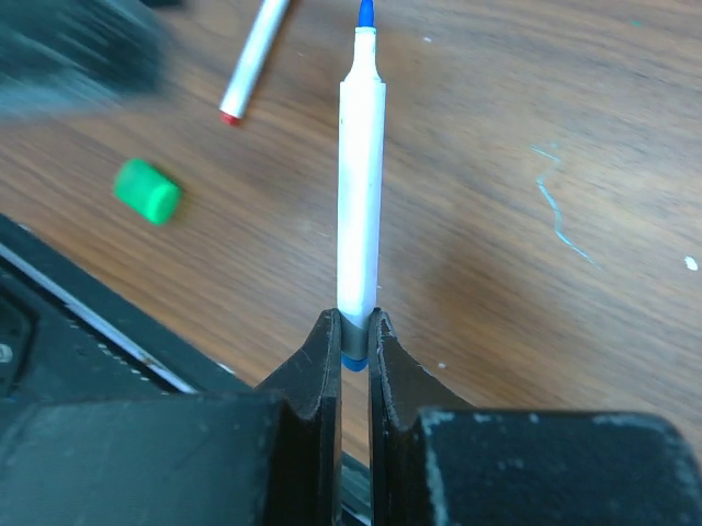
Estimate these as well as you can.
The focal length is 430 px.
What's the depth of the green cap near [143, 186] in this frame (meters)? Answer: 0.24 meters.
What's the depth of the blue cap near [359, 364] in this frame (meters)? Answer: 0.14 meters.
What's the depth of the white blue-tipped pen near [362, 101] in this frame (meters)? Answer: 0.12 meters.
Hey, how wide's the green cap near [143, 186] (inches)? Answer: 1 inch.
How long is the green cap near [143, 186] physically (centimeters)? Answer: 4 centimeters.
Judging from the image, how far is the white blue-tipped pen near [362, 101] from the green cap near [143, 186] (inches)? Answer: 7 inches.
